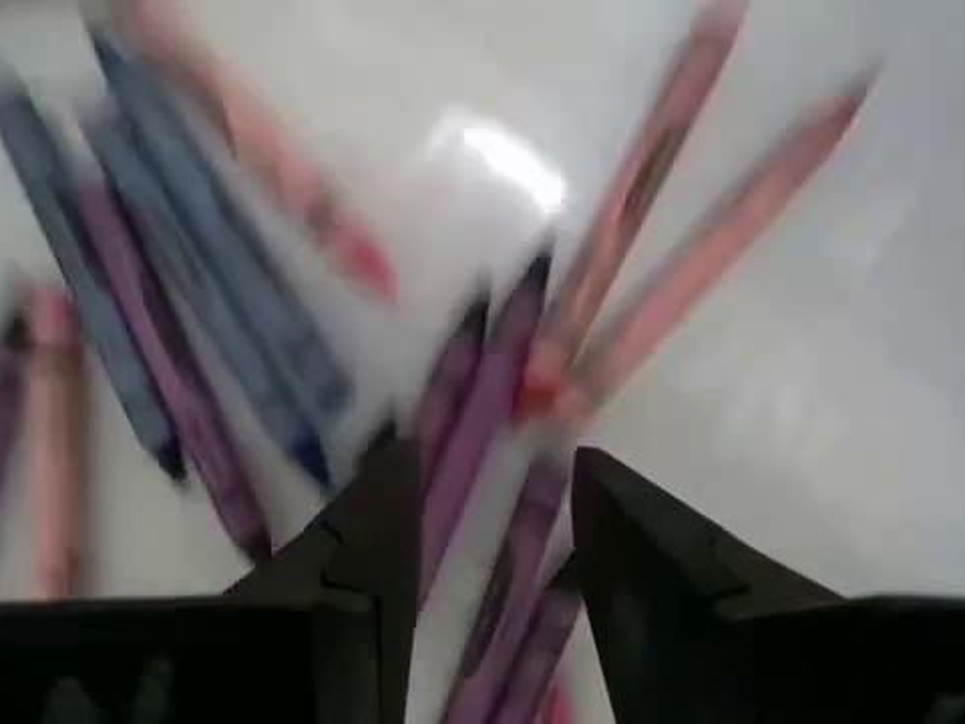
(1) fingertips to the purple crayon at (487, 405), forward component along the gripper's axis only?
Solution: 25 mm
